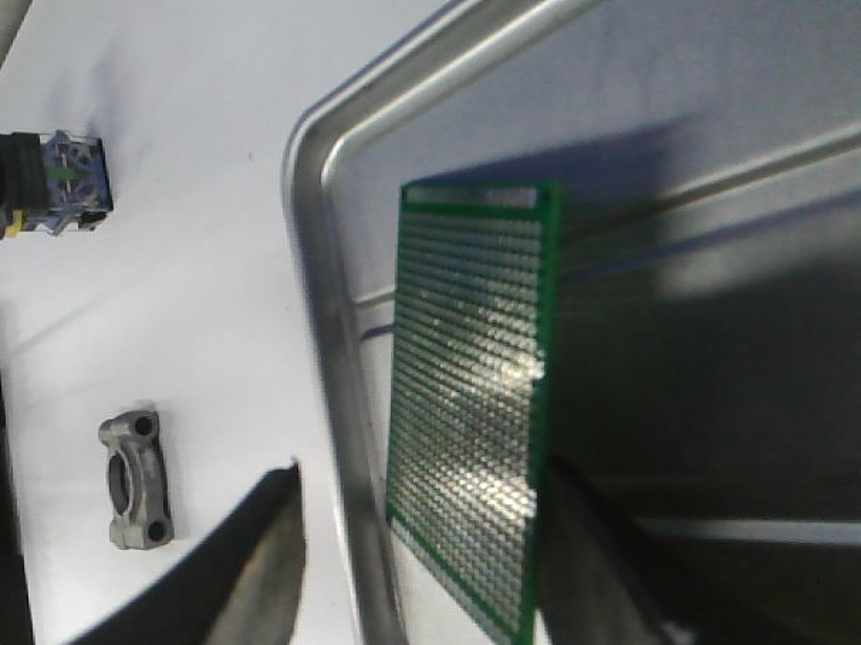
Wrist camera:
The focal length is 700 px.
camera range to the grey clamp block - 270 mm
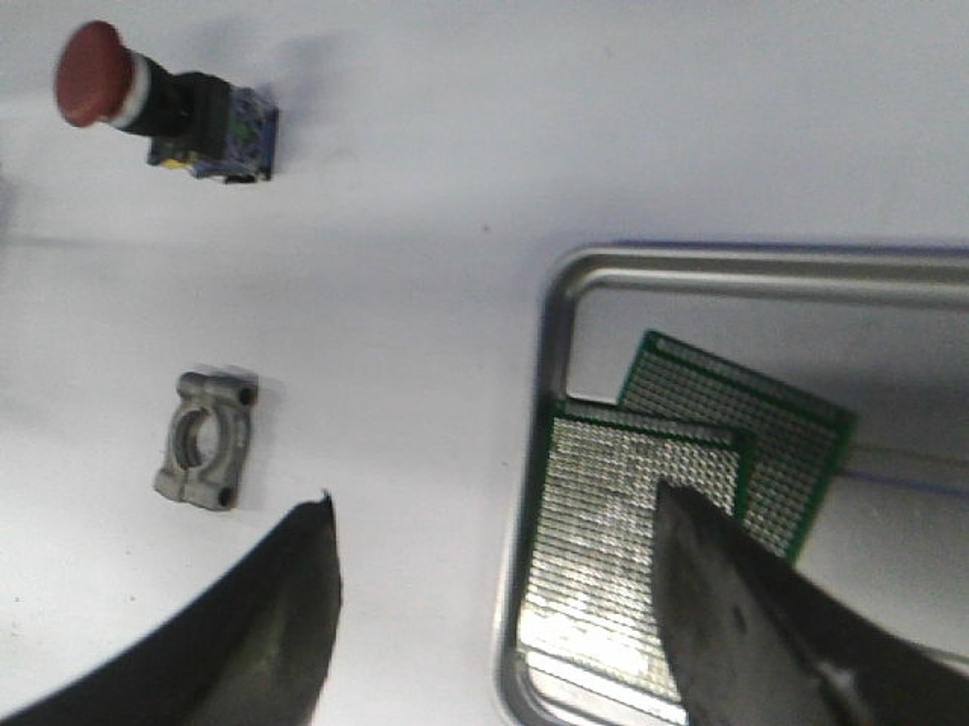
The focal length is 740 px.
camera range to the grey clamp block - 299 mm
